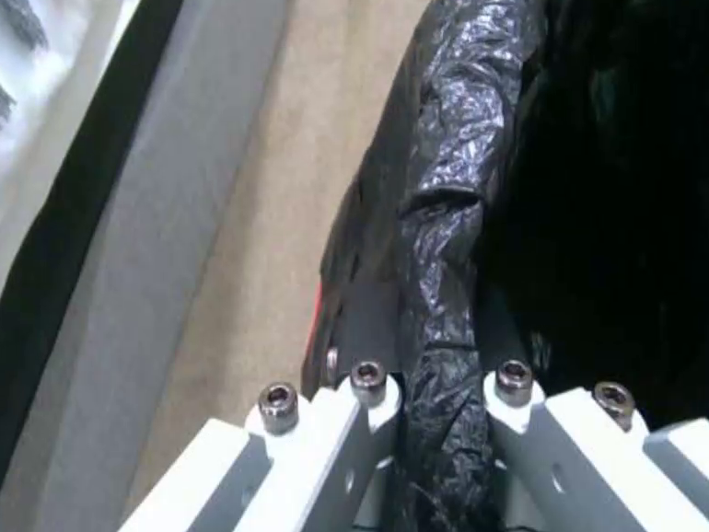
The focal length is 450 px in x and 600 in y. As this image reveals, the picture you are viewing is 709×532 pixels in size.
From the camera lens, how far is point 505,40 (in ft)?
0.413

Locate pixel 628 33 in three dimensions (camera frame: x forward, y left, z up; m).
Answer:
(0.158, -0.099, 0.063)

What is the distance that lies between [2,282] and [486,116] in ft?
1.063

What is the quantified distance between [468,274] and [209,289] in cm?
55.7

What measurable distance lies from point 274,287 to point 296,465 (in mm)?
519

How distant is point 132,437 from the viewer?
20.10 inches

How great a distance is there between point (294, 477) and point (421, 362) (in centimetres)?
3.5

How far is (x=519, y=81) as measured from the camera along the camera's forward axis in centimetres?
12.4

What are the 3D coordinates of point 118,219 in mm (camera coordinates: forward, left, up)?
(465, 237, 35)

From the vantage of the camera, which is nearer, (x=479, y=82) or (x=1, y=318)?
(x=479, y=82)

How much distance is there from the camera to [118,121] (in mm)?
450

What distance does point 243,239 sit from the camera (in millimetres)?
639

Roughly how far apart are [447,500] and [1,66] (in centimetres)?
31.4

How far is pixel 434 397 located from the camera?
0.095 m

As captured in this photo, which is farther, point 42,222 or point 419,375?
point 42,222

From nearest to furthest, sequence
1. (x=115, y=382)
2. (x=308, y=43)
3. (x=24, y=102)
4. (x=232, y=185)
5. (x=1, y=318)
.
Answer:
(x=24, y=102)
(x=1, y=318)
(x=115, y=382)
(x=232, y=185)
(x=308, y=43)

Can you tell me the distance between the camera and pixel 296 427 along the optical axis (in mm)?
94

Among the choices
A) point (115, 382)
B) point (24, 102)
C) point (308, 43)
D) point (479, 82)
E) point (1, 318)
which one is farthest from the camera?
point (308, 43)

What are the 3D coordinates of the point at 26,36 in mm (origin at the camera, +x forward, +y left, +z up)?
(287, 203, 107)

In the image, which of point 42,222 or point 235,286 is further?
point 235,286

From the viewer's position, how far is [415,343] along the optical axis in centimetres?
10.2

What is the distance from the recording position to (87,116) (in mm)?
401
